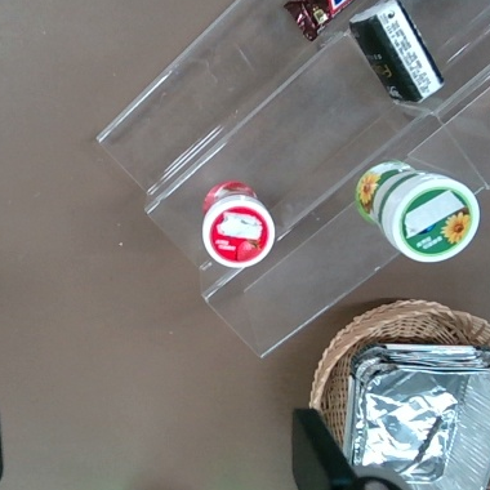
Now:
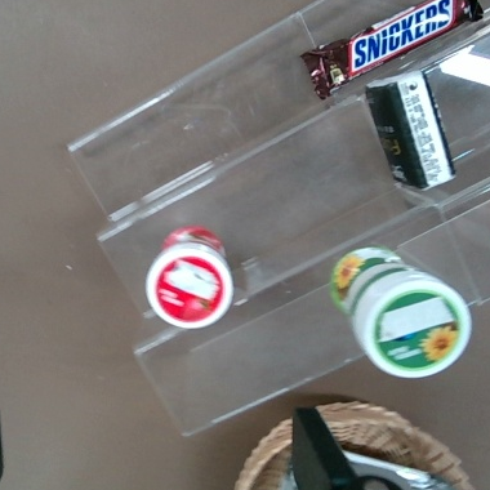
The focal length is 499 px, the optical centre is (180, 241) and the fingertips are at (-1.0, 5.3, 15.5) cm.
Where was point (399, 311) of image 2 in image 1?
[418, 209]
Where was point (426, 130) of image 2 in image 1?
[410, 50]
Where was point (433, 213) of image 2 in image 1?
[432, 120]
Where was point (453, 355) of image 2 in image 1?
[470, 234]
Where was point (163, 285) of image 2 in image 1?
[217, 236]
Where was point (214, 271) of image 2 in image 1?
[256, 214]
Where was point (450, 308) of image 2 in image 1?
[459, 197]
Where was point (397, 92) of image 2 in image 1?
[378, 23]
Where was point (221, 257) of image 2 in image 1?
[258, 201]
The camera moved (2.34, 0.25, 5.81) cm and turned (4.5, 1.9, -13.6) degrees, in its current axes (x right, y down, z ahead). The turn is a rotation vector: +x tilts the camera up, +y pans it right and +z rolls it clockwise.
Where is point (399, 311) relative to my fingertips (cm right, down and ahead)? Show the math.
In image 1: (418, 209)
Lens distortion: small
Corrected for the turn = (418, 209) rotated by (-4.5, -1.9, 13.6) degrees = (395, 302)
Disparity in y = 302 - 311 = -9 px, too small to triangulate
Depth ≈ 25.6 cm
Right of the camera ≈ 11.4 cm
Down from the camera ≈ 3.6 cm
Offset = (right, down, depth) - fingertips = (11.4, 3.6, 25.6) - (-1.0, 5.3, 15.5) = (12.4, -1.7, 10.1) cm
Between the fingers? no
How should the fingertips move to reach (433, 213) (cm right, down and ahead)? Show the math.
In image 1: (432, 120)
Lens distortion: small
Corrected for the turn = (432, 120) rotated by (-4.5, -1.9, 13.6) degrees = (425, 221)
Disparity in x = 425 - 433 = -8 px, too small to triangulate
Depth ≈ 32.8 cm
Right of the camera ≈ 16.8 cm
Down from the camera ≈ -1.9 cm
Offset = (right, down, depth) - fingertips = (16.8, -1.9, 32.8) - (-1.0, 5.3, 15.5) = (17.8, -7.2, 17.3) cm
Between the fingers? no
